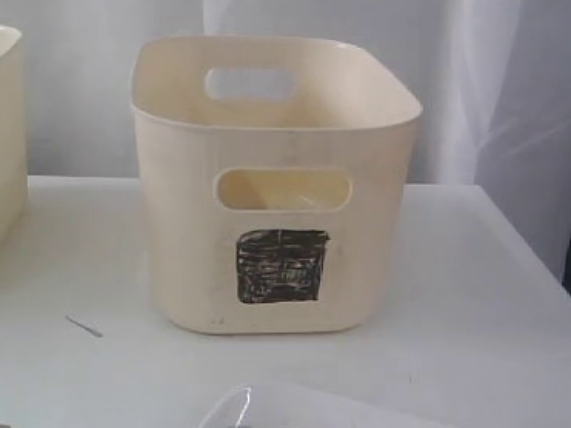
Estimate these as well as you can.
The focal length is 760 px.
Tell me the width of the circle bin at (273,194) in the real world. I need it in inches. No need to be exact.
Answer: To fit around the circle bin at (273,194), the fingers should spread 6 in.
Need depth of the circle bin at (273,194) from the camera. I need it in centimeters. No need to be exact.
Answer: From the lens, the circle bin at (273,194) is about 63 cm away.
